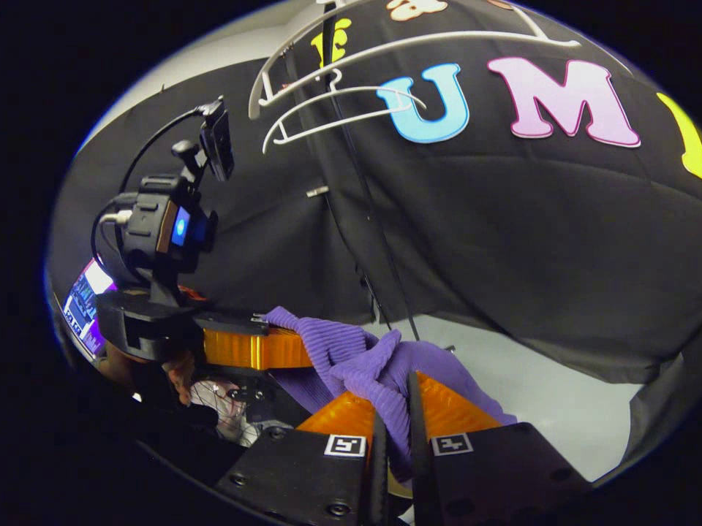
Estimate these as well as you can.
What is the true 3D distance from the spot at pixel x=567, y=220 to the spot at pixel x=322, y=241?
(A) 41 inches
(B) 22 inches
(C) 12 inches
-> A
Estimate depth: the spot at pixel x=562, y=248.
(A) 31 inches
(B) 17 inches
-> B
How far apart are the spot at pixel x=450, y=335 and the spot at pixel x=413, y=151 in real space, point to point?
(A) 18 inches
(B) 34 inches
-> B
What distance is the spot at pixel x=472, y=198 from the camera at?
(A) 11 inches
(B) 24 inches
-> B
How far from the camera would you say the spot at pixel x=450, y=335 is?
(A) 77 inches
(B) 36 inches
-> B
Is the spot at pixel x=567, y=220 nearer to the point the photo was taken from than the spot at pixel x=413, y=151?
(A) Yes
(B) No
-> A
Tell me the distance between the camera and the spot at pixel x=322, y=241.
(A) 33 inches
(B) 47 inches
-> B
